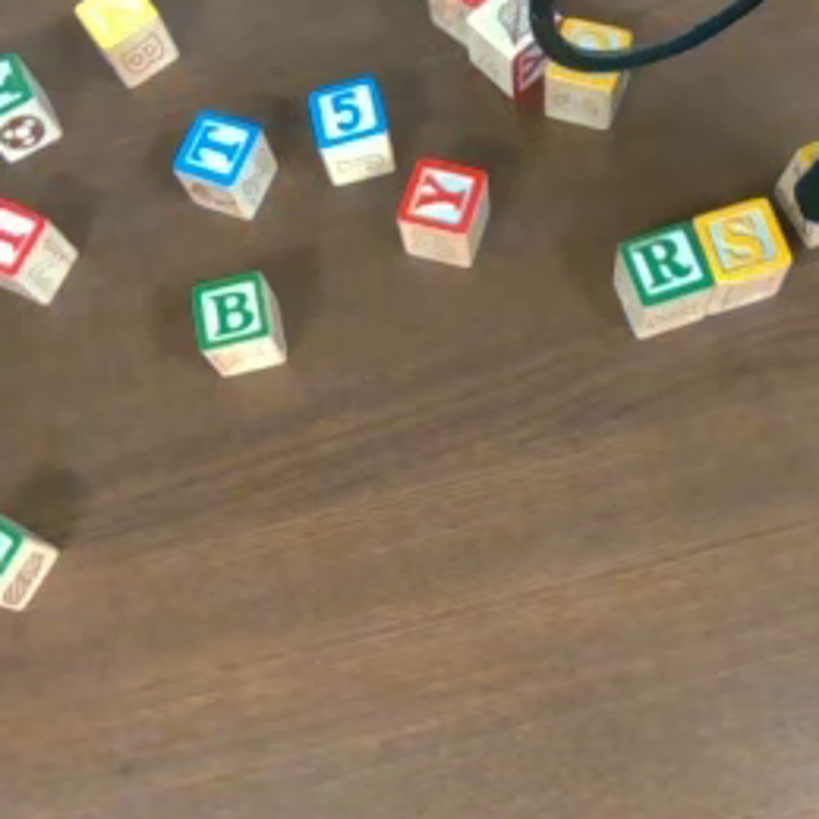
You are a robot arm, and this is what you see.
Suppose the picture is reflected across a vertical line. Would the yellow cube at pixel x=741, y=234 then sit to the left or right of the blue-faced cube at pixel x=222, y=165? Answer in JSON. Answer: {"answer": "left"}
If the yellow cube at pixel x=741, y=234 were moved slightly leftward in the frame, would it get farther from the blue-faced cube at pixel x=222, y=165 in the image? Answer in JSON. Answer: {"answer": "no"}
